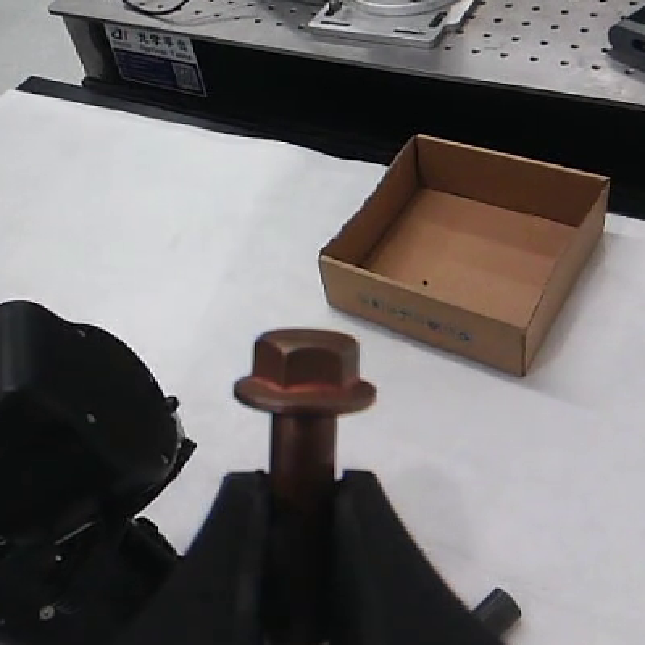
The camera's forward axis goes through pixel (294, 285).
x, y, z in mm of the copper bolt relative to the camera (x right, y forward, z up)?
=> (1, 104, -13)
